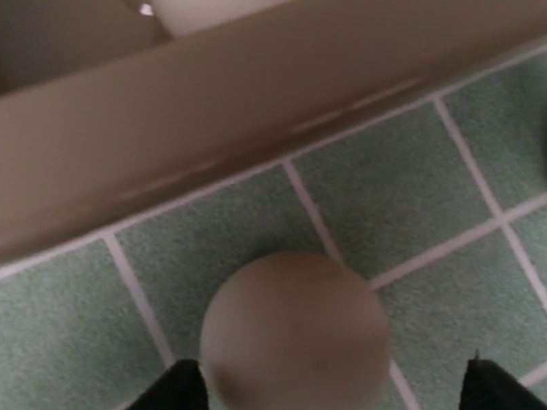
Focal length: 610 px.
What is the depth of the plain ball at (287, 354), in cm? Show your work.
Real size ≈ 3.8 cm
Opposite edges: (223, 404), (370, 291)
Size in pixels = √((370 - 223)² + (404 - 291)²) = 185 px
Depth = focal length · real size / size in pixels = 610 · 3.8 / 185 = 12.5 cm
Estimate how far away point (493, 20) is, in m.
0.073
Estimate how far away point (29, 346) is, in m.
0.137
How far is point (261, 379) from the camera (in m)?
0.118
